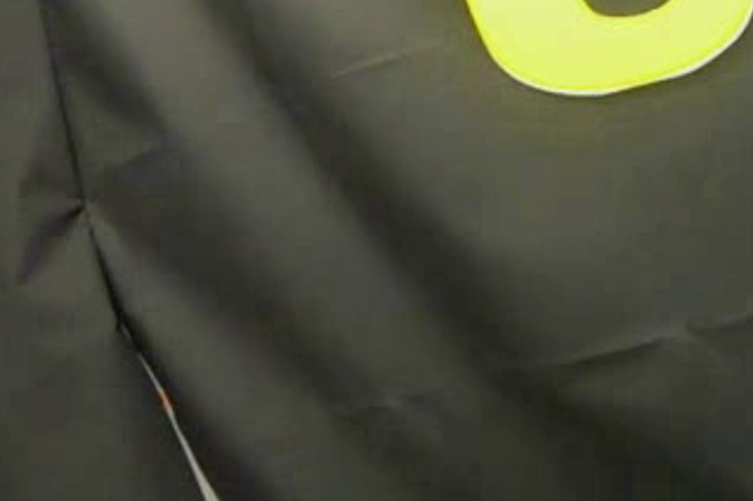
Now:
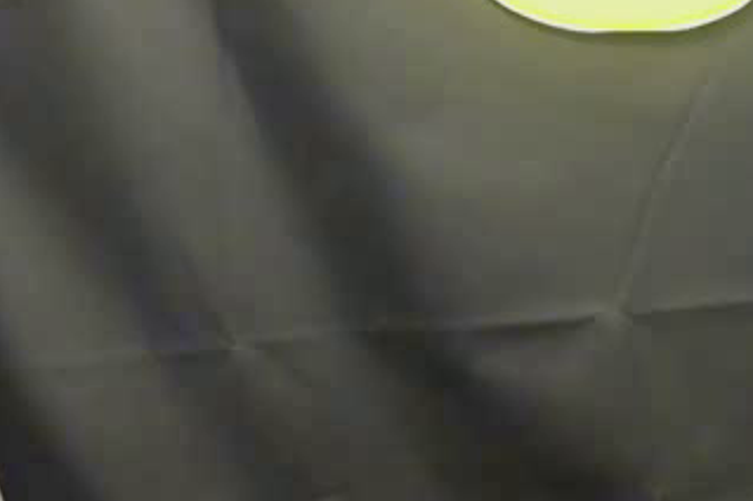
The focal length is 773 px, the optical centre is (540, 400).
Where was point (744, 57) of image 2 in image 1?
out of view
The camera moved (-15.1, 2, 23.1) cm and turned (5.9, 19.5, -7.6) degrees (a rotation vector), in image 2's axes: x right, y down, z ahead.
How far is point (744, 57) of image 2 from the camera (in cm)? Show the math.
Same point in image 1: out of view, so can't triangulate
Depth by eye ≈ 50.1 cm
